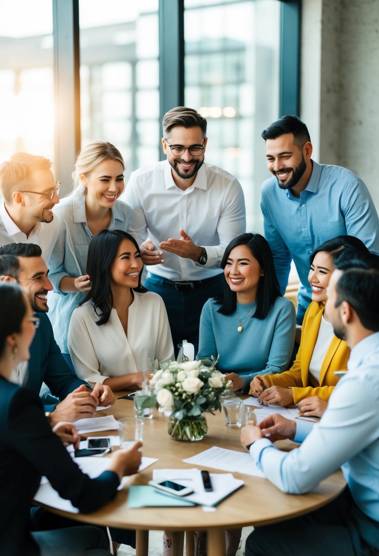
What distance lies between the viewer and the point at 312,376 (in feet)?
8.80

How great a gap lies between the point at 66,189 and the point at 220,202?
39.4 inches

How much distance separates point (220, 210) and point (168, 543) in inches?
71.1

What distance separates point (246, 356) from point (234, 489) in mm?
1222

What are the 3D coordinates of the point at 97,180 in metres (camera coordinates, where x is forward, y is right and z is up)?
(3.06, -0.46, 0.49)

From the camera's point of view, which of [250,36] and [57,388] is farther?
[250,36]

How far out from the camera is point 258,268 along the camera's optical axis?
2959 millimetres

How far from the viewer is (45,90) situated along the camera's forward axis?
371 centimetres

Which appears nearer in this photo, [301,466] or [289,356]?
[301,466]

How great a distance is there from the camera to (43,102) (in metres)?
3.69

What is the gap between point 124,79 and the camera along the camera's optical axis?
4.32 meters

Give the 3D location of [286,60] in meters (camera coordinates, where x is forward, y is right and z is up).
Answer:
(5.68, 0.90, 2.02)

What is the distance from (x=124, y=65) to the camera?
431cm

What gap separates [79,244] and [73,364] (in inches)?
27.3

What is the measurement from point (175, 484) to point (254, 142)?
14.5ft

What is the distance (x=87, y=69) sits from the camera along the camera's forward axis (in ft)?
13.1

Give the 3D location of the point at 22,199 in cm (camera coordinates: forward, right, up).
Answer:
(279, -76, 36)

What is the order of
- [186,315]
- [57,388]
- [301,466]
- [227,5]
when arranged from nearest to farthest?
[301,466] < [57,388] < [186,315] < [227,5]

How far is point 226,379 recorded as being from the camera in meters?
2.22

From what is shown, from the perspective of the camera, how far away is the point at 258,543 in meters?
1.89

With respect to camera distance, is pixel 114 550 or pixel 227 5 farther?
pixel 227 5

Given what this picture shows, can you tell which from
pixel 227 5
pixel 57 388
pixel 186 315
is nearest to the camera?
pixel 57 388

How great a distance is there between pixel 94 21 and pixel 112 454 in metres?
3.07
